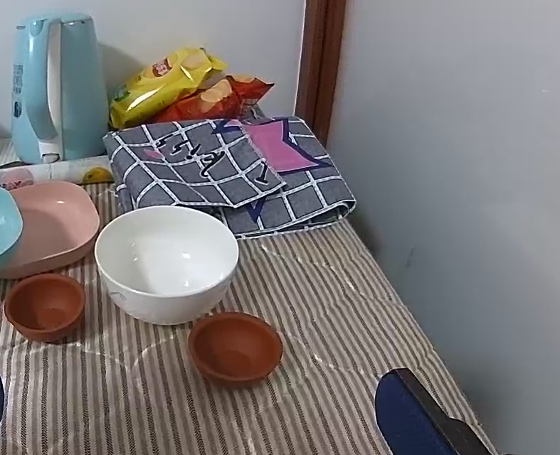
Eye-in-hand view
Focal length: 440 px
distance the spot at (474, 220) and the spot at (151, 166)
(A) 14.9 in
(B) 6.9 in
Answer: (A)
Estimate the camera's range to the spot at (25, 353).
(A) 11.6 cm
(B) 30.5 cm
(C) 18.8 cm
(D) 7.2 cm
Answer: (B)
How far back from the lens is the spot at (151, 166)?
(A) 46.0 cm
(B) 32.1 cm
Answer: (A)
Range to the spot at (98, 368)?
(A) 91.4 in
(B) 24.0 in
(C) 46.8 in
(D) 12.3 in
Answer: (D)
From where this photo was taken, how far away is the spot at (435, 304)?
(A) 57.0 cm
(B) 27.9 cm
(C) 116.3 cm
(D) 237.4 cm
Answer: (A)
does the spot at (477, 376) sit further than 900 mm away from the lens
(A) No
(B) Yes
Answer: (A)
